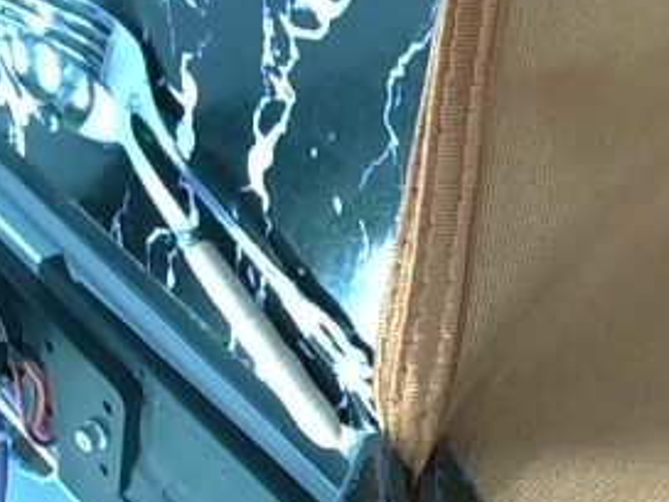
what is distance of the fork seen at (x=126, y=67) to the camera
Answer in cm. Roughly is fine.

Approximately 31 centimetres.

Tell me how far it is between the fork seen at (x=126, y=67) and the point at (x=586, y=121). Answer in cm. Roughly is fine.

I get 20 centimetres.

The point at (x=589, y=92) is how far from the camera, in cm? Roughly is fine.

14 centimetres.

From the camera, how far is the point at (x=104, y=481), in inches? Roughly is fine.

Roughly 17 inches.

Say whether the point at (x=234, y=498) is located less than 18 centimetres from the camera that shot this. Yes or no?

No.

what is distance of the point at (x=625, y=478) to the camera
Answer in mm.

Around 155 millimetres.

